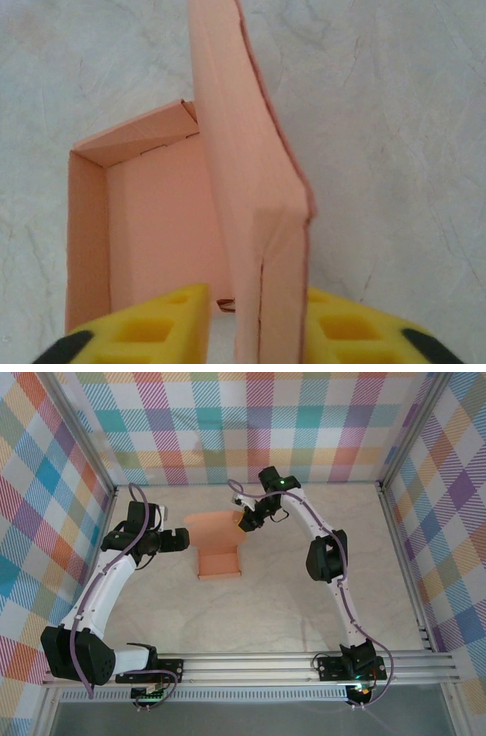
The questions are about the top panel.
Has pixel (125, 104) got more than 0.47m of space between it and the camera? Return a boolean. False
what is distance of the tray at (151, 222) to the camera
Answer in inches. 9.6in.
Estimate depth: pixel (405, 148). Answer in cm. 21.2cm.
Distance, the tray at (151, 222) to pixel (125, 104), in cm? 13.1cm.
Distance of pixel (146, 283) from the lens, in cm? 22.7cm.
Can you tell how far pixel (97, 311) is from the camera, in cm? 21.5cm.
